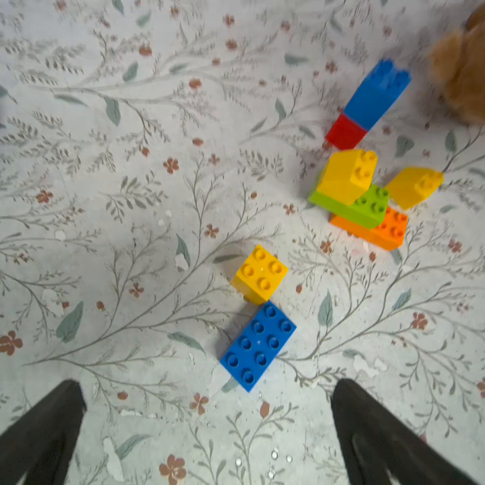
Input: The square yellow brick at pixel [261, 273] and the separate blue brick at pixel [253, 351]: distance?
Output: Close to 5.8 cm.
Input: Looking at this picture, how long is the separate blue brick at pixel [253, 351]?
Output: Somewhere around 6.1 cm.
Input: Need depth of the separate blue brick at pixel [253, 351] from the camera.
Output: 21.5 cm.
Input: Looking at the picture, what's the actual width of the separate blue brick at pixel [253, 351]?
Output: 3.2 cm
